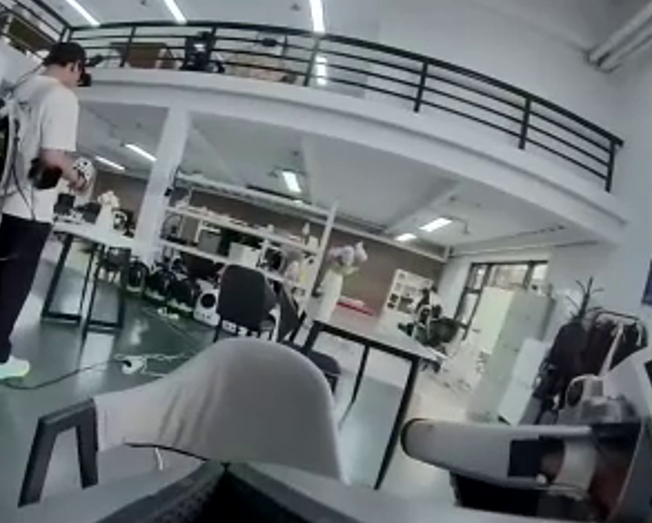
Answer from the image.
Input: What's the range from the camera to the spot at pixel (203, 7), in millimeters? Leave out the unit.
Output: 5616
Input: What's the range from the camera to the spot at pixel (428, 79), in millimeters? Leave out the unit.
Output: 3923
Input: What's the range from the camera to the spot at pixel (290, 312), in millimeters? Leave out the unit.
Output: 1804
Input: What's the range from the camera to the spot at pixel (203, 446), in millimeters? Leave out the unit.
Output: 567
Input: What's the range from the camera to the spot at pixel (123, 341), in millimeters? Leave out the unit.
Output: 2123
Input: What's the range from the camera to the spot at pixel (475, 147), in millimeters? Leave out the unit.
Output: 3598
